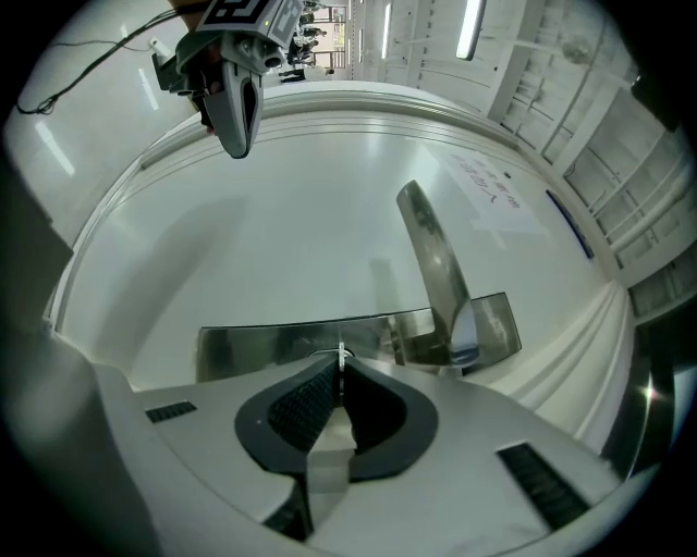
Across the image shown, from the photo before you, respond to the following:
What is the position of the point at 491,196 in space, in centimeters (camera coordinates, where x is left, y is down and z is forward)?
(-27.7, -15.1, 23.7)

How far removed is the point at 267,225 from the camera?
184mm

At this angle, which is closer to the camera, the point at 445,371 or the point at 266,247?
the point at 445,371

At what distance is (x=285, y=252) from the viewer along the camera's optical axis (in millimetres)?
169

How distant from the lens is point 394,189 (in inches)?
8.59

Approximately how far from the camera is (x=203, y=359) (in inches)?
4.50

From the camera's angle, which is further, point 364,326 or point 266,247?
point 266,247

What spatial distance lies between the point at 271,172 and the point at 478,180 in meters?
0.396

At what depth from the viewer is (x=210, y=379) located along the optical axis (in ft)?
0.351

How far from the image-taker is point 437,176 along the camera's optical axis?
24.3cm

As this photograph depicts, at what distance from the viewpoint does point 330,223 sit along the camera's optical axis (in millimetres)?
187

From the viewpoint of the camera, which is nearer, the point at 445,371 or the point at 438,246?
the point at 438,246

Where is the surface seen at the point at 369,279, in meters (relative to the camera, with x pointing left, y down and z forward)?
(-0.022, 0.004, 0.159)

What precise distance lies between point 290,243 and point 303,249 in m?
0.018

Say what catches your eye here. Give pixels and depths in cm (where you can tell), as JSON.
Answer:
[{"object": "door handle", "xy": [432, 261], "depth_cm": 9.9}, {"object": "key", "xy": [341, 354]}, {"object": "steel lock plate", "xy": [261, 346], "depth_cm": 12.4}]

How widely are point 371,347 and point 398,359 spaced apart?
24 mm

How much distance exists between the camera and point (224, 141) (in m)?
0.110

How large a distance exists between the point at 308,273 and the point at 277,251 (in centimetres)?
4.6
